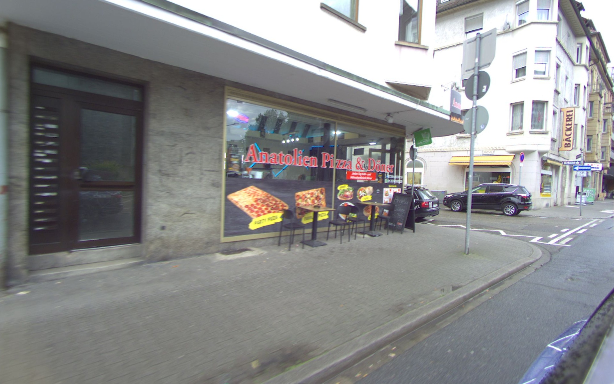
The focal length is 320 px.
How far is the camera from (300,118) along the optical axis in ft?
23.5

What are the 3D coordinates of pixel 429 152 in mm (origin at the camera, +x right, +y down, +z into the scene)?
(9953, -2712, 25030)

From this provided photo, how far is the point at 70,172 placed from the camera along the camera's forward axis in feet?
14.5

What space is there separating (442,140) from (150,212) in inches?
902

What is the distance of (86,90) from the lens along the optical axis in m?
4.52

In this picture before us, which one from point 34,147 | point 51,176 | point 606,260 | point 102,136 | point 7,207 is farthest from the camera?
point 606,260

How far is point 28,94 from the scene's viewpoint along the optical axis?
3.85 meters

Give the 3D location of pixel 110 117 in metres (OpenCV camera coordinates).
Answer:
(-2.86, -1.01, 4.73)

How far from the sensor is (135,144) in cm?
499

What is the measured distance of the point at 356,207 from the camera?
318 inches

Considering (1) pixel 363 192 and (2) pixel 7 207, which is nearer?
(2) pixel 7 207

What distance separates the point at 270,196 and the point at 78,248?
125 inches

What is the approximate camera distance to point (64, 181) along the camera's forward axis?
438 cm

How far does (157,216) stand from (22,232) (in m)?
1.56

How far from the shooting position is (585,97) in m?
25.6

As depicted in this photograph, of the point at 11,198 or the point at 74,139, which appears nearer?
the point at 11,198

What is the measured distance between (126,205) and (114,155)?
0.75 metres

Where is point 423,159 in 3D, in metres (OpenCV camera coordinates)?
(9.34, -2.11, 24.55)

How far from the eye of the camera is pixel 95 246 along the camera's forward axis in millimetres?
4691

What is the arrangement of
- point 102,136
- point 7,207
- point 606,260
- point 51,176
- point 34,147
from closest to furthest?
point 7,207, point 34,147, point 51,176, point 102,136, point 606,260

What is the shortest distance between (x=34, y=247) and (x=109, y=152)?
60.5 inches

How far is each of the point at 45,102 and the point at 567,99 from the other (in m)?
30.6

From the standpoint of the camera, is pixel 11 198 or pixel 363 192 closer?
pixel 11 198
